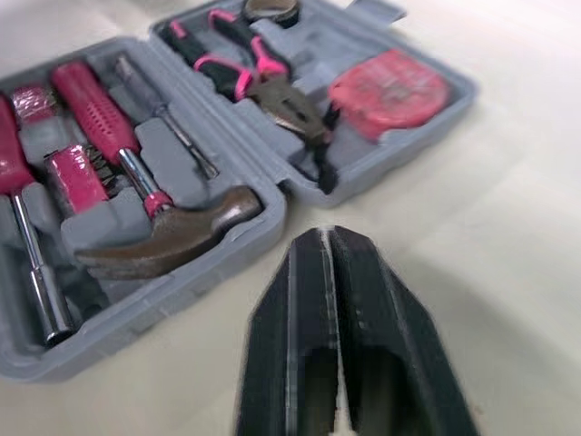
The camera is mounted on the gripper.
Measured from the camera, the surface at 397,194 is 17 cm away.
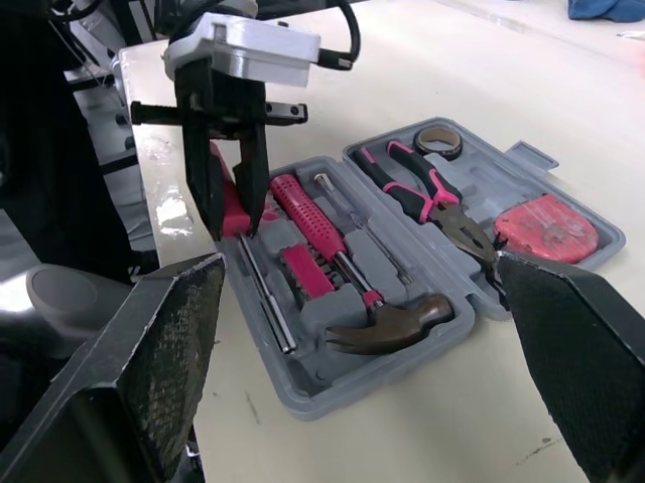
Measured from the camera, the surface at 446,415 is 20 cm away.
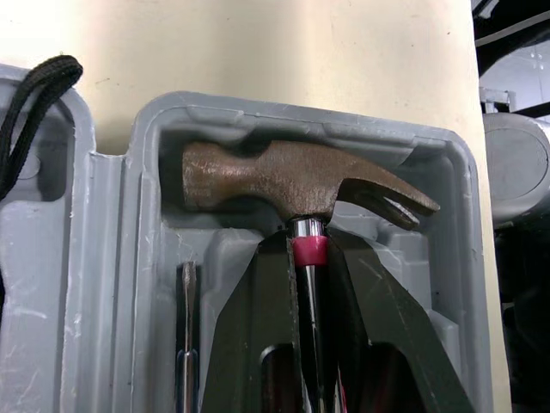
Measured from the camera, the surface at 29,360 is 7 cm away.
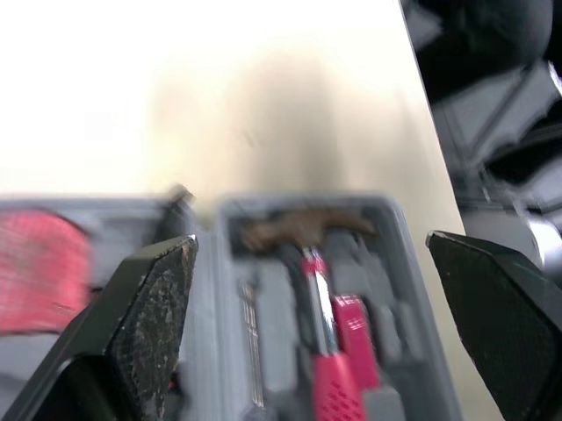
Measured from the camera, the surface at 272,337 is 16 cm away.
